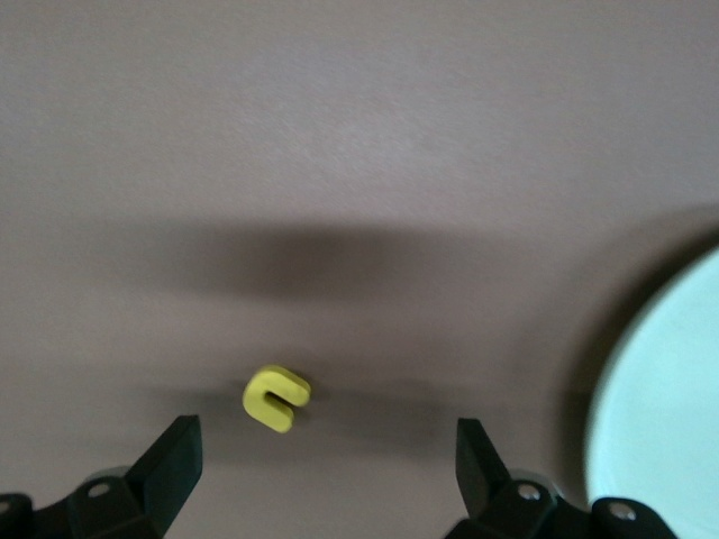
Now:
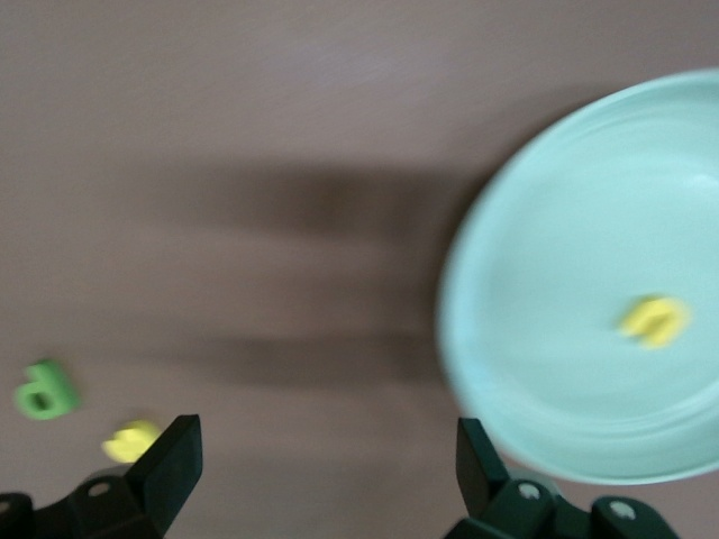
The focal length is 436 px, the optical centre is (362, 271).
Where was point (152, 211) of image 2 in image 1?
[250, 329]
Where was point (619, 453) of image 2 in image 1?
out of view
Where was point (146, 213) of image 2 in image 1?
[243, 331]
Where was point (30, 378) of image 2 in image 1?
hidden
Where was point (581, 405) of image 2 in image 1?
out of view
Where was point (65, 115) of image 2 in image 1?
[165, 224]
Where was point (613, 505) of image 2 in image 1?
on the gripper
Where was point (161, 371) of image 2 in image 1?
[239, 511]
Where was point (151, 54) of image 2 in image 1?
[268, 162]
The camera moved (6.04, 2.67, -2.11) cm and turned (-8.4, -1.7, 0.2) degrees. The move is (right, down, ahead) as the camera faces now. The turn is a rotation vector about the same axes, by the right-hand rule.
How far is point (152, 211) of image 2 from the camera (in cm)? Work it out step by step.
In image 1: (250, 329)
Lens distortion: small
With the camera's turn undone = (250, 329) rotated by (8.4, 1.7, -0.2) degrees = (265, 265)
Parallax in x = 265 - 152 = 113 px
Pixels from centre = 265 - 362 = -97 px
Depth = (focal length * move right - pixels from centre * move ahead) / parallax = (436 * 6.04 - (-97) * (-2.11)) / 113 = (2633.44 - 204.67) / 113 = 2428.77 / 113 = 21.5 cm
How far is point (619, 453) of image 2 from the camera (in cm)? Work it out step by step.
In image 1: out of view, so can't triangulate
Estimated depth ≈ 22.9 cm
